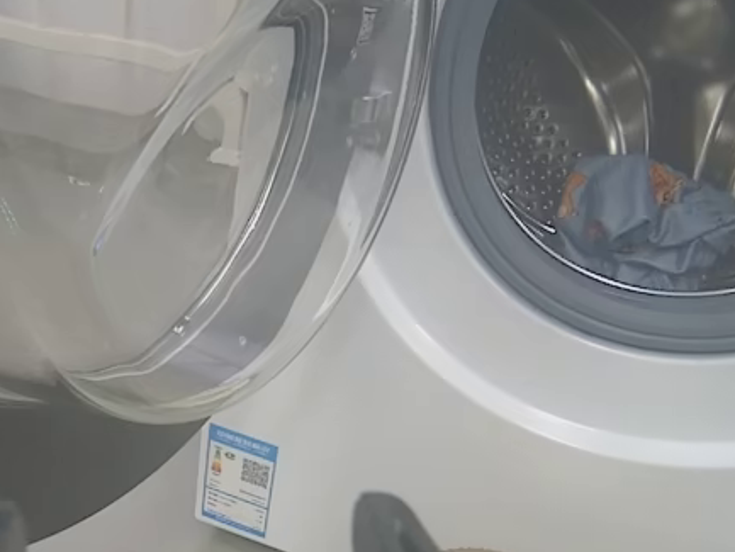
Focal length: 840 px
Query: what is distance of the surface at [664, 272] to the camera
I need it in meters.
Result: Around 0.699 meters.
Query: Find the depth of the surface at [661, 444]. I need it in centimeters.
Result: Around 59.4 centimeters.
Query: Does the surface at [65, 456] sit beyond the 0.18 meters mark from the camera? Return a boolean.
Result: True
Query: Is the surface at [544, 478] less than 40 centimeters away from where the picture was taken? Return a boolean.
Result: False
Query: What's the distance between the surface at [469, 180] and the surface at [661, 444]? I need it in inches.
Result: Around 8.7 inches.
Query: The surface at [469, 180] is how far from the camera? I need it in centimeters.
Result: Around 57.5 centimeters.
